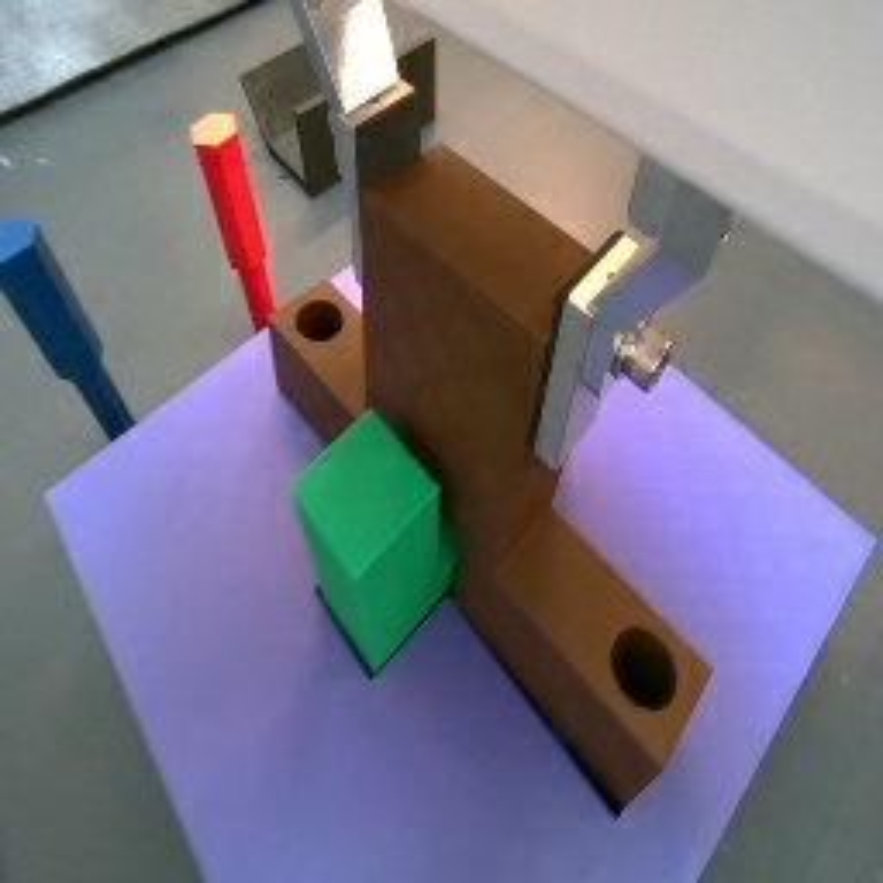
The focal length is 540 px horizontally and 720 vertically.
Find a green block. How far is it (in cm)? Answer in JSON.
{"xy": [384, 557], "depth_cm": 14.3}
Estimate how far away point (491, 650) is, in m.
0.187
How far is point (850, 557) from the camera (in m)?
0.198
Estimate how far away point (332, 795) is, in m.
0.165
